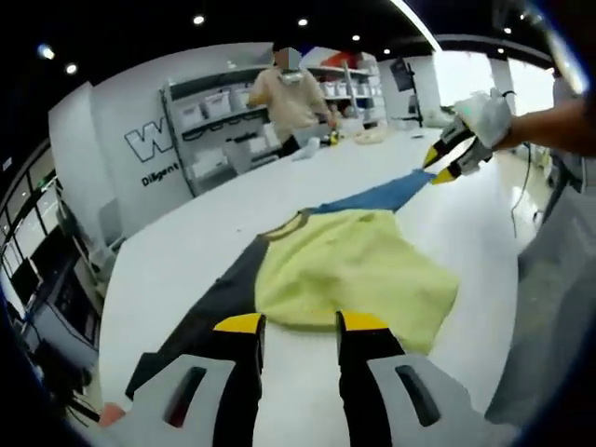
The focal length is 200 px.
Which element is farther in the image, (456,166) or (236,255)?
(236,255)

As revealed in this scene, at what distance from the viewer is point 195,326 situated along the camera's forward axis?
23.3cm

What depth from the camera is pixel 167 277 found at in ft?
1.215

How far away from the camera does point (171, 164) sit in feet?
6.642

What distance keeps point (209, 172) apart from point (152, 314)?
1891 mm

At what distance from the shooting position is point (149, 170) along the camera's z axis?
183.5 cm

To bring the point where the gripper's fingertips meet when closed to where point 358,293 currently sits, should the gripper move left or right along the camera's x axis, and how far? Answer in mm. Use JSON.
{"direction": "right", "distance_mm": 64}

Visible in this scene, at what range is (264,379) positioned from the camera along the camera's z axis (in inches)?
6.63

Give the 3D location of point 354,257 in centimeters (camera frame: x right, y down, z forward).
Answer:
(6.7, 4.5, 24.8)

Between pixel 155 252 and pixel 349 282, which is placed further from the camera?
pixel 155 252

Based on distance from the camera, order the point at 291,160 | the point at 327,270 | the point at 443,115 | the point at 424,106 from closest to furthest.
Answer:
the point at 327,270 < the point at 291,160 < the point at 443,115 < the point at 424,106

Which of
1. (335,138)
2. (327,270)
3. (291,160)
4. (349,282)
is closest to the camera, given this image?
(349,282)

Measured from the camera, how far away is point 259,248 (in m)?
0.393

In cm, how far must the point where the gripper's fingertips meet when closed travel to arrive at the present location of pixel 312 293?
14.5

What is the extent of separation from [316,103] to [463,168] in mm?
1489

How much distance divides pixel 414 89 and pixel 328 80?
222.8 cm

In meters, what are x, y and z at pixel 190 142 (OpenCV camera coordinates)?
(-1.444, -1.043, 2.111)

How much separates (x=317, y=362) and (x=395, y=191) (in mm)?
443

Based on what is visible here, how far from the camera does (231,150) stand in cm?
174.5

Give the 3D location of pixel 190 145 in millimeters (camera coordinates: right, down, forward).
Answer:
(-1444, -995, 2125)

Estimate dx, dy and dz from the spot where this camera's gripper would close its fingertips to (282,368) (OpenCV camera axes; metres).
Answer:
(-0.020, 0.114, 0.055)

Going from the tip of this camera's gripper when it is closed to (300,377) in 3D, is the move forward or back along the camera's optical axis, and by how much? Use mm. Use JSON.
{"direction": "forward", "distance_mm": 42}

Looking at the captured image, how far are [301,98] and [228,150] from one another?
0.826 m

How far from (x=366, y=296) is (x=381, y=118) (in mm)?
4849

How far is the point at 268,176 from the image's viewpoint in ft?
2.893

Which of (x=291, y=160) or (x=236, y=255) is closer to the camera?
(x=236, y=255)

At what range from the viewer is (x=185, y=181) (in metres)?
2.205
